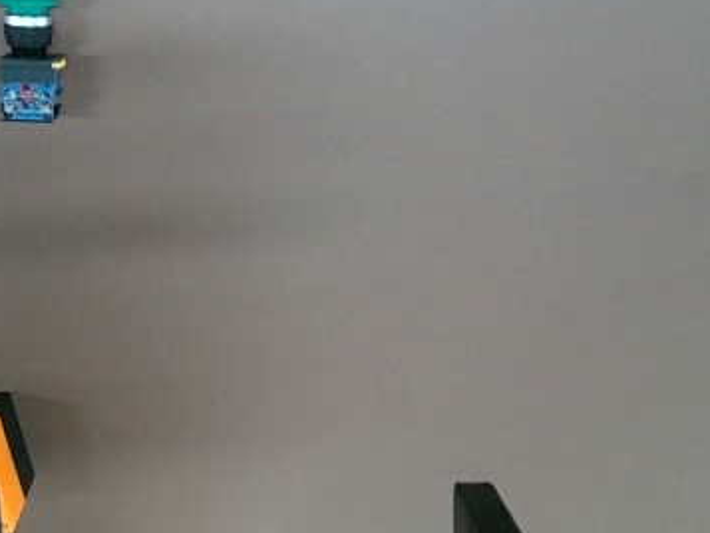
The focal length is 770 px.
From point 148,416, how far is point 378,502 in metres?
0.199

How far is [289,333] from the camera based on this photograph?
0.571 metres

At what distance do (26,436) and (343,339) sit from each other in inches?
9.87

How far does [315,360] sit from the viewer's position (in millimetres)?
582

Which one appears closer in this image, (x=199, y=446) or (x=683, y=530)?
(x=199, y=446)

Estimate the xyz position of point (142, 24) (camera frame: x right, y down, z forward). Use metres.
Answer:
(-0.137, -0.156, 0.477)

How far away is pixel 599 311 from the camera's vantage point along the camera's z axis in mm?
603

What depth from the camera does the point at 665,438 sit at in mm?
655

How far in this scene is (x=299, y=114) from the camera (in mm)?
513

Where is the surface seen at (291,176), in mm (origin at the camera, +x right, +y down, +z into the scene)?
(-44, -63, 528)

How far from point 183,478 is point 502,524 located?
1.671 feet

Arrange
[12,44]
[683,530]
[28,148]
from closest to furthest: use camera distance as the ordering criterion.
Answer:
[12,44], [28,148], [683,530]

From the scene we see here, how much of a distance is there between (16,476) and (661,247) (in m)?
0.499

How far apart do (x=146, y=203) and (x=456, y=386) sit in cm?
27.4

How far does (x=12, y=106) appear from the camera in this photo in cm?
45.6

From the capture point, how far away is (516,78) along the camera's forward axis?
52.8 cm

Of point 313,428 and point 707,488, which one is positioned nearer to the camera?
point 313,428

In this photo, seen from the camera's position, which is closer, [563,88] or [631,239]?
[563,88]

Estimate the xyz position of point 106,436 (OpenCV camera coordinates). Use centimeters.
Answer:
(-19.0, 13.0, 57.9)

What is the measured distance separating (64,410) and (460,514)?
0.475 m

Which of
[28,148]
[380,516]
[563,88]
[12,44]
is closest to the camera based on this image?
[12,44]

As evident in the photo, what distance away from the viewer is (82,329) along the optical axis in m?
0.545

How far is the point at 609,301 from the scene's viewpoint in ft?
1.973
